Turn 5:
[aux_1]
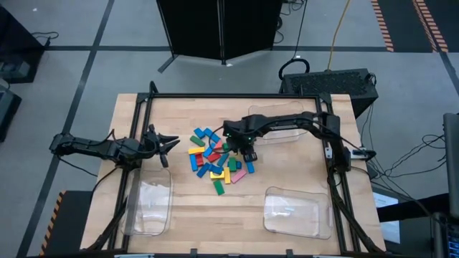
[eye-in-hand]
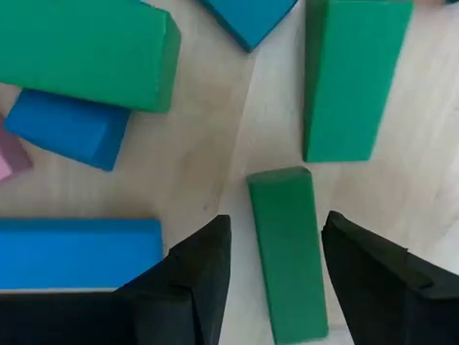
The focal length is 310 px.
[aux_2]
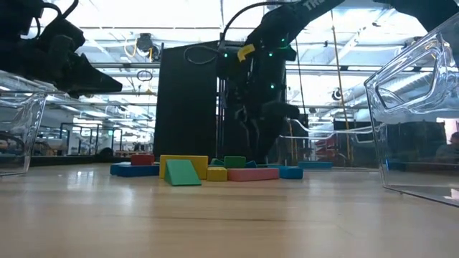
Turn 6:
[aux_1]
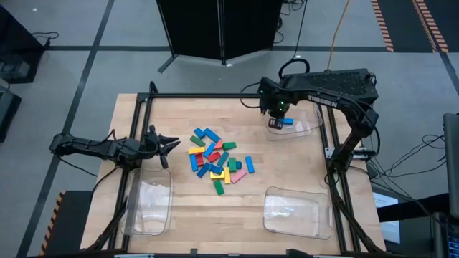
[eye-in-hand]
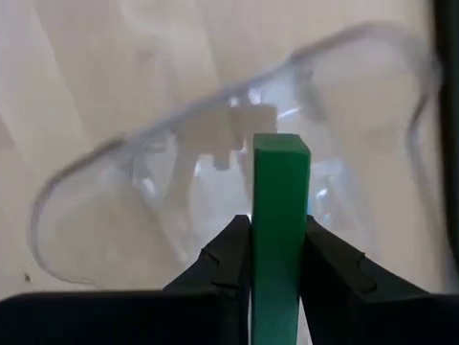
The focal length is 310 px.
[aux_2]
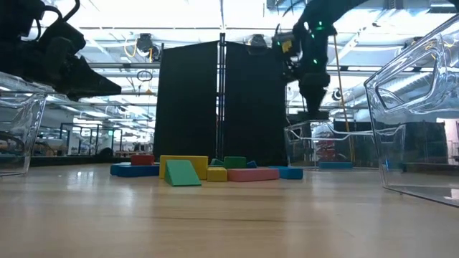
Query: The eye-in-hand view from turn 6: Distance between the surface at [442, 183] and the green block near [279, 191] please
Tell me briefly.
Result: Somewhere around 23.1 centimetres.
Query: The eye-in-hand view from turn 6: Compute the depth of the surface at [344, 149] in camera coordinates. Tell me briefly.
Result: About 23.0 centimetres from the camera.
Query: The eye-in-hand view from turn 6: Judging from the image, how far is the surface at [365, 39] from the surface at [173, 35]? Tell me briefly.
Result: About 13.0 centimetres apart.
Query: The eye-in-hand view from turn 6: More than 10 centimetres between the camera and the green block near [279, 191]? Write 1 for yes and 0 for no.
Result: 0
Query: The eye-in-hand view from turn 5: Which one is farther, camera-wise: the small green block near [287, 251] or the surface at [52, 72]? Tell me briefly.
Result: Probably the small green block near [287, 251].
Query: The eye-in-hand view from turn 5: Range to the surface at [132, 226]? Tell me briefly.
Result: Roughly 12.1 centimetres from the viewpoint.
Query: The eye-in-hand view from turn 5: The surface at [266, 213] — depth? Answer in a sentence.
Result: That's 11.7 centimetres.
